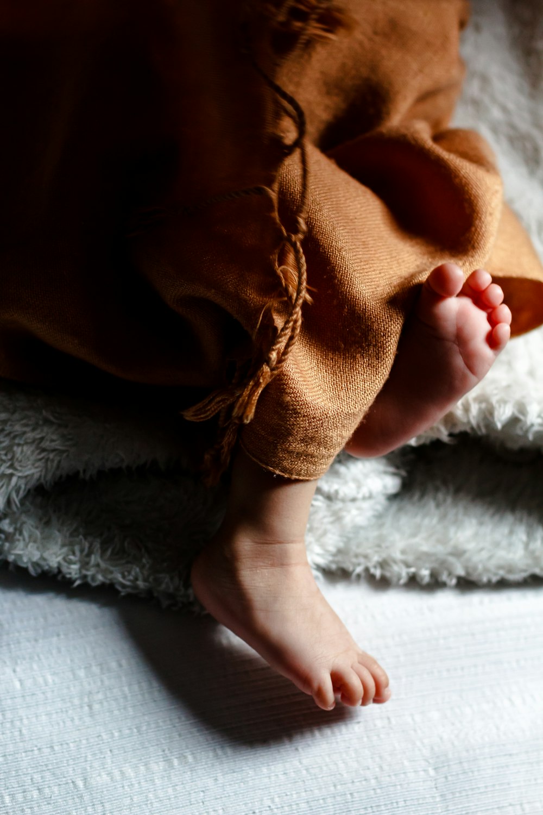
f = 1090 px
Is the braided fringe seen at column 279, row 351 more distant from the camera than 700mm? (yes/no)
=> no
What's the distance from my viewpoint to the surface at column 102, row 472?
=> 425mm
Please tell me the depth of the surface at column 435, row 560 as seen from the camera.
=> 423mm
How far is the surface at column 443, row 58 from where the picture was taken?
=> 434mm
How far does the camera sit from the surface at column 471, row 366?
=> 379mm
